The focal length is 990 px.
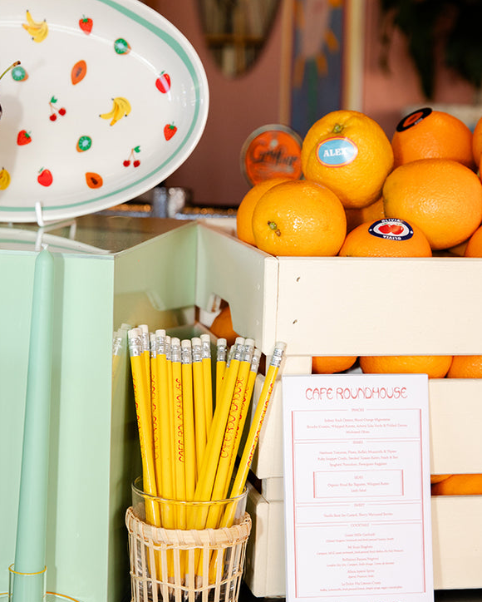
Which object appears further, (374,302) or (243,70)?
(243,70)

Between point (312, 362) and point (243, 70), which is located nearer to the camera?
point (312, 362)

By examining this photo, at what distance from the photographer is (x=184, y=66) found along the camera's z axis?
42.2 inches

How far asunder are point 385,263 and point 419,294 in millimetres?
44

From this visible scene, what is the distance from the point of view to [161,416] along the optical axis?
861 mm

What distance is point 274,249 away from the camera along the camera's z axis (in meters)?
0.89

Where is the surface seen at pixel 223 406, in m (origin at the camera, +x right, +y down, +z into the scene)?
(-0.02, 0.09, 0.86)

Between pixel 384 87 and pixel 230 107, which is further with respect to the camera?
pixel 230 107

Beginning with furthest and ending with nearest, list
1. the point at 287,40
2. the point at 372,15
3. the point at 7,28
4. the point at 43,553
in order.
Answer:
the point at 287,40, the point at 372,15, the point at 7,28, the point at 43,553

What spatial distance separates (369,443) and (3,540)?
34 centimetres

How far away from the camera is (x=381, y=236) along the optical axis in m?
0.90

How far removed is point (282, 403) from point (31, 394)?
8.5 inches

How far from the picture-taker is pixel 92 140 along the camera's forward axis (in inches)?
43.0

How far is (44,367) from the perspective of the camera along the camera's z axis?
811 mm

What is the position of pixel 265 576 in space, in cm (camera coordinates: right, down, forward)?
(2, 25, 91)

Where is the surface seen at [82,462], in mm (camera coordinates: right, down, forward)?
(-138, 141, 862)

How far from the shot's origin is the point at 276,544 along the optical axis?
90 cm

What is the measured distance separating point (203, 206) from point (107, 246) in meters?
1.12

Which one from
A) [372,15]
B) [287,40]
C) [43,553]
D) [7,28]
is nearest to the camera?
[43,553]

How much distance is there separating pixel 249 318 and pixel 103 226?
0.95 feet

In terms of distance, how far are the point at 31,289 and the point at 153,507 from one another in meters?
0.21

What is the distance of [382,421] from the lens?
89cm

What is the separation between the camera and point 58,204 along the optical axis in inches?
42.6
